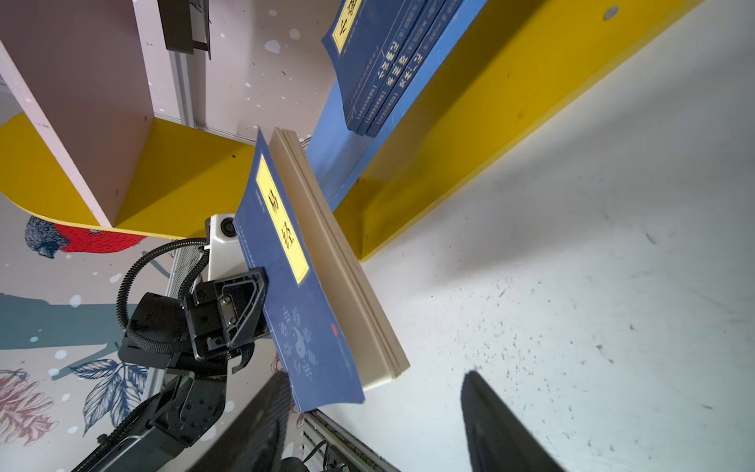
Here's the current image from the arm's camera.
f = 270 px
Prompt: How far does the TCP still need to travel forward to reach the level of the book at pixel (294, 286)?
Response: 10 cm along the approach axis.

Prompt: Must the jaws be moved left so they line up with the book? Reply YES or NO.
Response: YES

